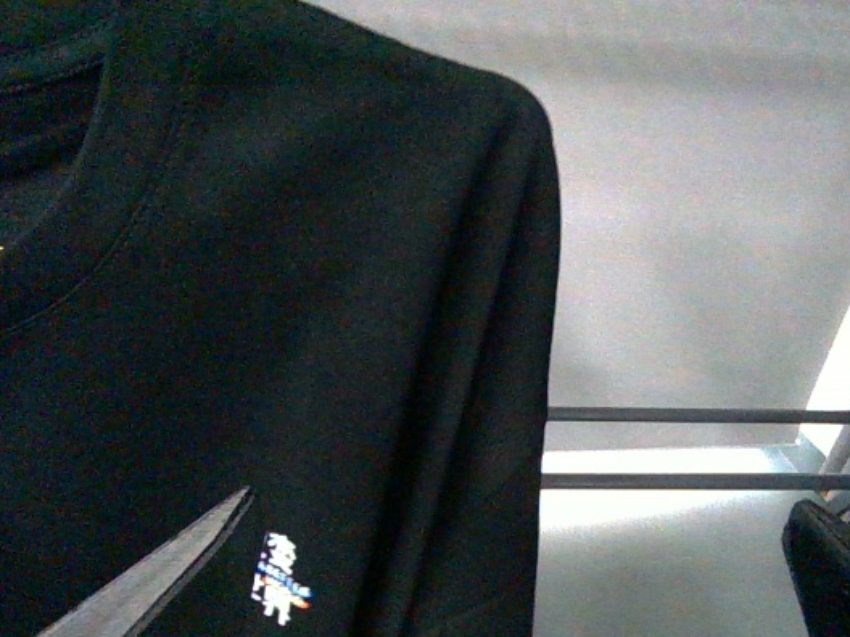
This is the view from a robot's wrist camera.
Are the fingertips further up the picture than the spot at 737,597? Yep
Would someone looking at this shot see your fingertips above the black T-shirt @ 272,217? Nope
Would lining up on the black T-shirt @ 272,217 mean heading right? Nope
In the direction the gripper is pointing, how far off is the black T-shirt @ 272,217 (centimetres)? 12
